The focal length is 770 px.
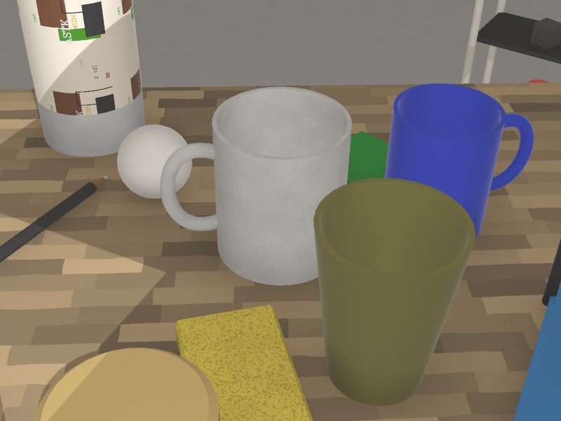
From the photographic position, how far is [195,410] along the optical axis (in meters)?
0.308

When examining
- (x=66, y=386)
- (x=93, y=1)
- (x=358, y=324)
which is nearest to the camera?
(x=66, y=386)

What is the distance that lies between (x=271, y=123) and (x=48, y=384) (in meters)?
0.229

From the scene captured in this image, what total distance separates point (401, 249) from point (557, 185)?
0.762 feet

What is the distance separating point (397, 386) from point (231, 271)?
0.153 m

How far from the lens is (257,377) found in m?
0.428

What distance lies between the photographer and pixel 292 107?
0.541 m

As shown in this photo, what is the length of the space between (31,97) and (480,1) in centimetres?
161.7

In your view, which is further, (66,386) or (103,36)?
(103,36)

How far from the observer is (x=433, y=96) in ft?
1.850

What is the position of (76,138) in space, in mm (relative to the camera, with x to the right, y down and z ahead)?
(-168, -59, 636)

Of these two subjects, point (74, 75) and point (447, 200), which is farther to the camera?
point (74, 75)

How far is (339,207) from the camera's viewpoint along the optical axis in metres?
0.430

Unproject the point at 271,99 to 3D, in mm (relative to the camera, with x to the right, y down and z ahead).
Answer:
(-6, -77, 537)

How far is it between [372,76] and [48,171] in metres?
1.992

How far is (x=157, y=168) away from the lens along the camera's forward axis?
0.565 metres

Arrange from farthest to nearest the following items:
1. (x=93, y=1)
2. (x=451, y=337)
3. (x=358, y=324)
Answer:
(x=93, y=1) → (x=451, y=337) → (x=358, y=324)

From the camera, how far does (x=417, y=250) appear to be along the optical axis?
1.472ft

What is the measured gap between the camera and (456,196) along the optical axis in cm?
52.9

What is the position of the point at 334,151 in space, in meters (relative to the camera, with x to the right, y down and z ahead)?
(0.033, -0.036, 0.476)

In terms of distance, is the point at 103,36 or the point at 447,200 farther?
the point at 103,36

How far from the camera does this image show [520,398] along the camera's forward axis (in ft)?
1.447

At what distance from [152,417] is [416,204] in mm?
201
